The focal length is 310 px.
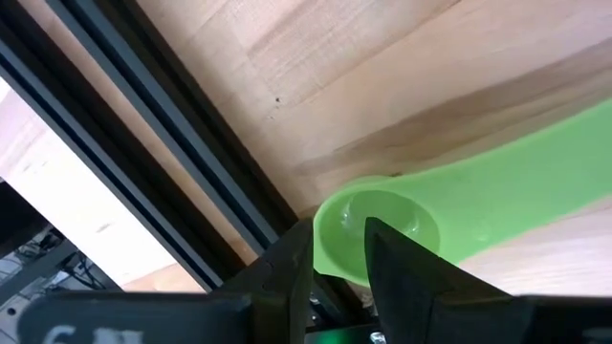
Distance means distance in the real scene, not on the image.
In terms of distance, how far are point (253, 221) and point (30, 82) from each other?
11.6 centimetres

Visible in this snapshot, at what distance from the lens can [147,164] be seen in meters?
0.155

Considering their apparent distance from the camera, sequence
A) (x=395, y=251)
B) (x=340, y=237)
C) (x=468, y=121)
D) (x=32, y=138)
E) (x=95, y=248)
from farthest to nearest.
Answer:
(x=95, y=248), (x=32, y=138), (x=340, y=237), (x=468, y=121), (x=395, y=251)

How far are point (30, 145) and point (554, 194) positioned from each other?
0.266 m

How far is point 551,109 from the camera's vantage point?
0.100 metres

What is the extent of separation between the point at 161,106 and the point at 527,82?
0.131 meters

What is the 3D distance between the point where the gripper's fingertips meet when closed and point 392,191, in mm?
25

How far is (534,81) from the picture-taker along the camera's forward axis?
9.8 cm

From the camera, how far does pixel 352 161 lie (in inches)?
5.12

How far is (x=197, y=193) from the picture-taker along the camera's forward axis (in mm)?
162

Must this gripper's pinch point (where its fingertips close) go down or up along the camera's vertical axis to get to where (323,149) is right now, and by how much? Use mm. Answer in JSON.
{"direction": "up", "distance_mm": 30}

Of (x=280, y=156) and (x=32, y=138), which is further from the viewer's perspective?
(x=32, y=138)

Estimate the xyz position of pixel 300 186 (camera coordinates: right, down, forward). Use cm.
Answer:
(-0.4, 0.5, 14.5)

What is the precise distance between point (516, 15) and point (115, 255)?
26.2 cm

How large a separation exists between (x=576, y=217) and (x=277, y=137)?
12.0 centimetres

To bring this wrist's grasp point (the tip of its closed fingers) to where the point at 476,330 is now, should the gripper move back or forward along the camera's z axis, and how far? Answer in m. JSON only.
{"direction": "back", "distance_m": 0.064}

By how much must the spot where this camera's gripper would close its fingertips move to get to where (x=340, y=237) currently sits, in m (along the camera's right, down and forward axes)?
(0.004, 0.008, 0.025)

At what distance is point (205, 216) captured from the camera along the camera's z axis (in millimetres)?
168

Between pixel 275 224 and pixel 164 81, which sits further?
pixel 275 224

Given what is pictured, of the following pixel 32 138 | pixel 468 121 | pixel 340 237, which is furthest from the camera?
pixel 32 138

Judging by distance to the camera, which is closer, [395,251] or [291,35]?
[395,251]

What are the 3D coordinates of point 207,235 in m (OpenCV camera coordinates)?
(-0.055, 0.033, 0.170)

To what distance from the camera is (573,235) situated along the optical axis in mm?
119

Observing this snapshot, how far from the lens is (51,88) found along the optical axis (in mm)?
136

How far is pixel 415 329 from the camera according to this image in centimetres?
6.6

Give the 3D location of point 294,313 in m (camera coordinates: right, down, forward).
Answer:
(-0.003, 0.028, 0.063)

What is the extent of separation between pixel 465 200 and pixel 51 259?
178.4cm
